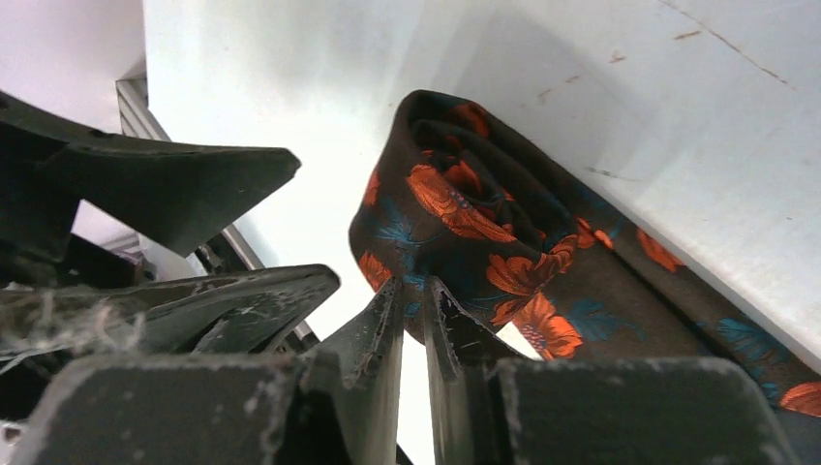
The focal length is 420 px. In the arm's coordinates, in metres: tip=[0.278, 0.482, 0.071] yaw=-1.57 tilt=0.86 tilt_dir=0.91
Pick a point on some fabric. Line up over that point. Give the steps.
Fabric: pixel (477, 215)
Where the gripper would land: (411, 283)
Offset right in the image ≈ 0.024 m
Offset up in the image ≈ 0.030 m
Image right, in the arm's axes = (cos(yaw), sin(yaw)) = (cos(-1.57), sin(-1.57)) = (0.001, -1.000)
Image up, in the arm's axes = (-sin(yaw), cos(yaw)) = (1.000, 0.001)
Move = offset right · image right + offset up · image up = 0.024 · (0.001, -1.000) + 0.030 · (1.000, 0.001) = (0.030, -0.024) m
New position = tip + move = (0.278, 0.482) + (0.030, -0.024) = (0.308, 0.458) m
Length of the move = √(0.030² + (-0.024)²) = 0.038 m
Lined up already (within 0.02 m)? 0.038 ≥ 0.02, so no
